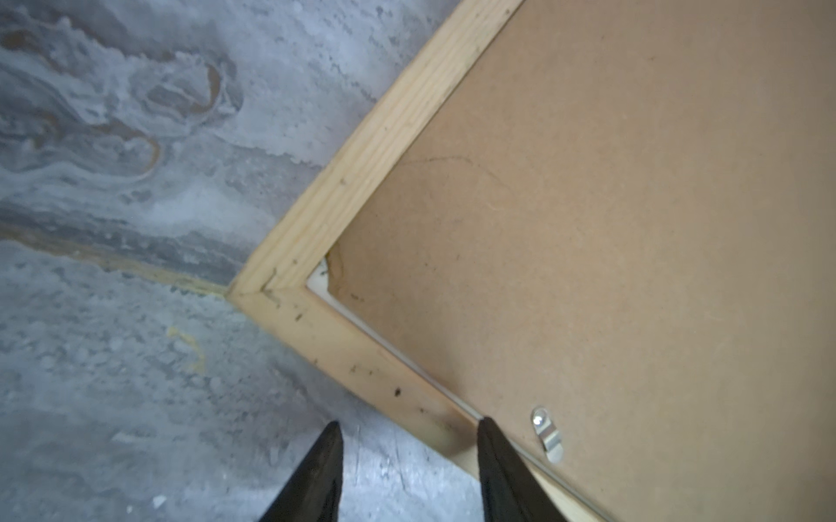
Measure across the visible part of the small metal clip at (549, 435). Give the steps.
True size: about 2.5 cm
Opposite edges: (536, 407), (560, 459)
Size in pixels = sqrt((560 - 536)^2 + (459 - 407)^2) = 57 px
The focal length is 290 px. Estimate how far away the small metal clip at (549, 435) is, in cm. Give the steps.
Depth = focal length * true size / size in pixels = 290 * 2.5 / 57 = 12.7 cm
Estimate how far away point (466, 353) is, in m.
0.11
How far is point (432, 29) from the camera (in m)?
0.11
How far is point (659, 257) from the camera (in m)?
0.13
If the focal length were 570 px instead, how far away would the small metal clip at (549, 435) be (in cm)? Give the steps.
Depth = focal length * true size / size in pixels = 570 * 2.5 / 57 = 25.0 cm
